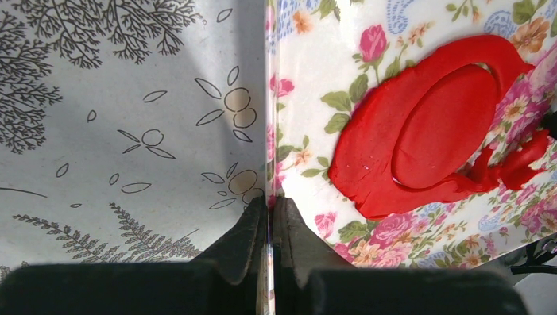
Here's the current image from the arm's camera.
**Question:** The round red dumpling wrapper near (443, 127) — depth? (in millimeters) Tell me briefly.
**Answer:** 159 mm, roughly.

**Question:** What distance separates the spot at pixel (314, 24) from the camera? (in millimeters) Tell me briefly.
**Answer:** The spot at pixel (314, 24) sits about 112 mm away.

**Question:** What's the z-distance of the spot at pixel (555, 5) from the camera? (in millimeters) Tell me briefly.
**Answer:** Around 153 mm.

**Question:** For this image, is the spot at pixel (184, 100) less than 200 mm away from the camera? (Y/N)
**Answer:** Y

**Question:** Who is nearer to the camera, the spot at pixel (347, 28) or the spot at pixel (52, 278)? Tell me briefly.
**Answer:** The spot at pixel (52, 278) is closer to the camera.

**Question:** Depth reading at the spot at pixel (430, 213)? (in millimeters) Tell me briefly.
**Answer:** The camera is 208 mm from the spot at pixel (430, 213).

